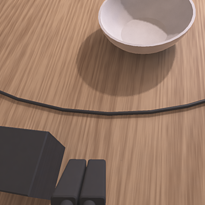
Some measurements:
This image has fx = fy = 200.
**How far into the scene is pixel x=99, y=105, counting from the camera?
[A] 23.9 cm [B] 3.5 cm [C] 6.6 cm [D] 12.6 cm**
A

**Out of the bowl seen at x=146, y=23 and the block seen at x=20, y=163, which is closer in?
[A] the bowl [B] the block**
B

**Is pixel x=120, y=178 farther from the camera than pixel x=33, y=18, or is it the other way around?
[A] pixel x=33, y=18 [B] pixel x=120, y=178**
A

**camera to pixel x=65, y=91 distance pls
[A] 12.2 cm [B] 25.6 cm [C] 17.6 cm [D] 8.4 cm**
B

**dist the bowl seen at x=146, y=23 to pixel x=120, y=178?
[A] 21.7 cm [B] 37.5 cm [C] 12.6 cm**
A

